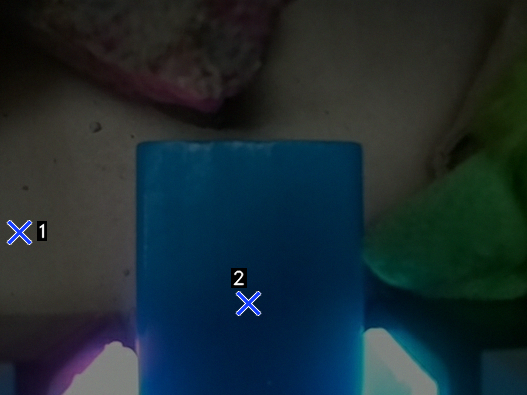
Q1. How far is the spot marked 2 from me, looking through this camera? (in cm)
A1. 5.2 centimeters

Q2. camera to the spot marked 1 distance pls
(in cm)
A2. 6.0 centimeters

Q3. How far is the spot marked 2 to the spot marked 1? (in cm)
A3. 4.1 centimeters

